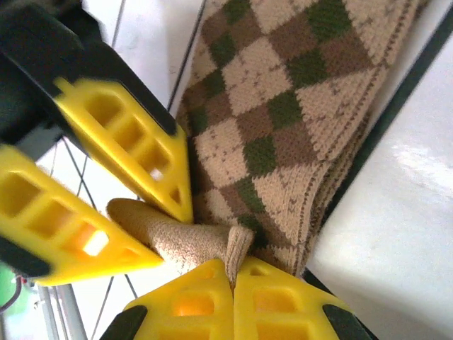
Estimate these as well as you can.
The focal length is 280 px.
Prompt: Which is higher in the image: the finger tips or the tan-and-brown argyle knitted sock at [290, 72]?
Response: The tan-and-brown argyle knitted sock at [290, 72]

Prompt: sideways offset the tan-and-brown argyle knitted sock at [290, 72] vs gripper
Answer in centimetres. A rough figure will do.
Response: Right: 2cm

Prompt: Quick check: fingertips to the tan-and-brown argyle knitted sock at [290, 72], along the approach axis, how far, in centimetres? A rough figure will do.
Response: Approximately 2cm

